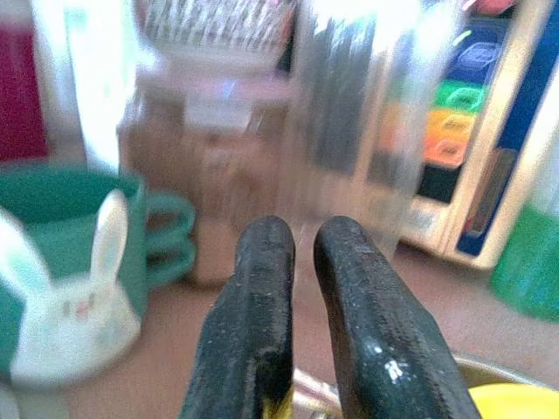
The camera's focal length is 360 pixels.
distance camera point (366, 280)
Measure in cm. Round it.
Approximately 7 centimetres.
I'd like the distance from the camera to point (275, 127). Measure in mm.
Approximately 221 millimetres.
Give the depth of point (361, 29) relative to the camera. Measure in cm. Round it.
Approximately 18 centimetres.
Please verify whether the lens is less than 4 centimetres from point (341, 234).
No.
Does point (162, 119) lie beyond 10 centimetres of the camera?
Yes.
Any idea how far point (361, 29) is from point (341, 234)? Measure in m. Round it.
Approximately 0.14 metres.
